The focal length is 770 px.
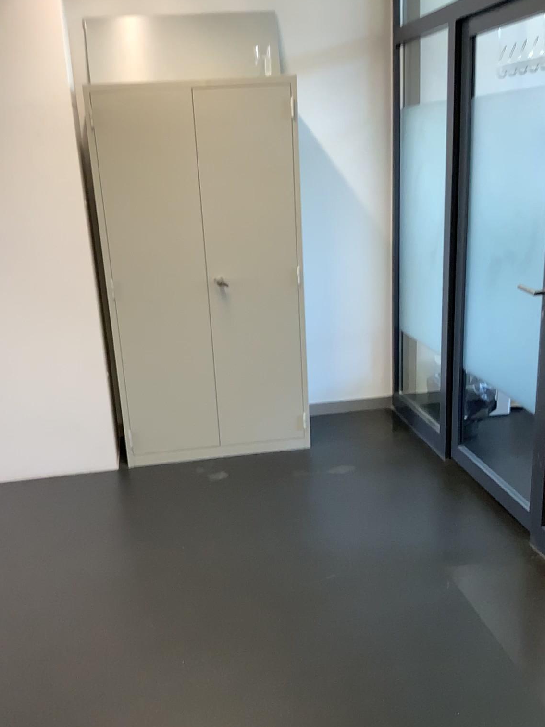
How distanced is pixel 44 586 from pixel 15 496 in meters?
0.95

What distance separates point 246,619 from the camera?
267cm

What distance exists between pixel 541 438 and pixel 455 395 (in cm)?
117

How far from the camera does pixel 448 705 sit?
2202 mm

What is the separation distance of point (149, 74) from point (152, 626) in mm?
2869

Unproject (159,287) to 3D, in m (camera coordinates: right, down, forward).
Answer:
(-0.57, -0.38, 3.86)

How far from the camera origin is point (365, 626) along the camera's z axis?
8.51ft

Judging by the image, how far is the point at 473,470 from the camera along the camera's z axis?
3729 mm

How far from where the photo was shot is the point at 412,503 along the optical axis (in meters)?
3.49

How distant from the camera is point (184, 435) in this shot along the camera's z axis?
162 inches

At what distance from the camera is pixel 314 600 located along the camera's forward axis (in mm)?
2759

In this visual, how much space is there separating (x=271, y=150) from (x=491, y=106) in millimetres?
1274

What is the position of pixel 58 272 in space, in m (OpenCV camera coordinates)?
(-1.05, -0.44, 3.78)

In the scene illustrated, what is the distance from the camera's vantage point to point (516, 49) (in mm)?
3395

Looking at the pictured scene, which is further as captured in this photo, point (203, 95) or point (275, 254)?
point (275, 254)

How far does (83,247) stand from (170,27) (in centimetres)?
130

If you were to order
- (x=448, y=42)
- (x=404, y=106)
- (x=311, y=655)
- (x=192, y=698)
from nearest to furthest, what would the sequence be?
(x=192, y=698) → (x=311, y=655) → (x=448, y=42) → (x=404, y=106)

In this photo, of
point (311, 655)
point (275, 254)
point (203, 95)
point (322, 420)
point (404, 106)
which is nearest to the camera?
point (311, 655)

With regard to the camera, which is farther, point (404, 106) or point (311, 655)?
point (404, 106)

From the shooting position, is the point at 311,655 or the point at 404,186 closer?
the point at 311,655

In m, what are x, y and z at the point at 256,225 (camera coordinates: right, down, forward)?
(-0.08, -0.69, 3.87)

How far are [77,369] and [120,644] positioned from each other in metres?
1.71

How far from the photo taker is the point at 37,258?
3.74m
